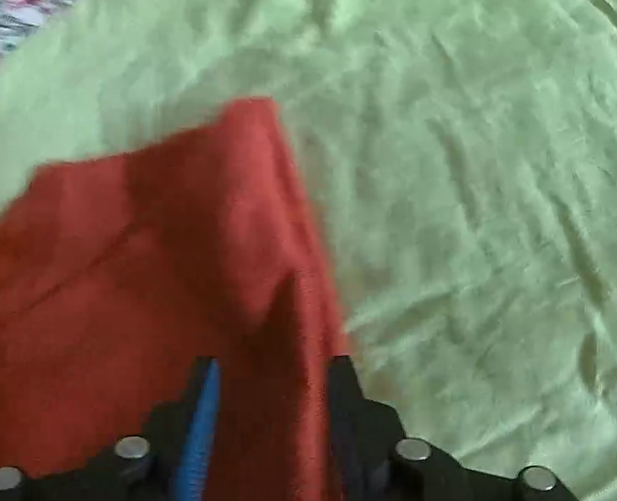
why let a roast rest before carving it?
Resting helps the meat hold on to its juices when it's cut.

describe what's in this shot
A dark gripper with a blue strip on one finger is over a red piece of fabric lying on a rumpled light green sheet.

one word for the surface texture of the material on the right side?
wrinkled

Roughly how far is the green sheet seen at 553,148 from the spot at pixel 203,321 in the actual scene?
0.155 metres

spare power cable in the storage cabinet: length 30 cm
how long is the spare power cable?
30 cm

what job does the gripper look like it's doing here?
handling or folding a red cloth

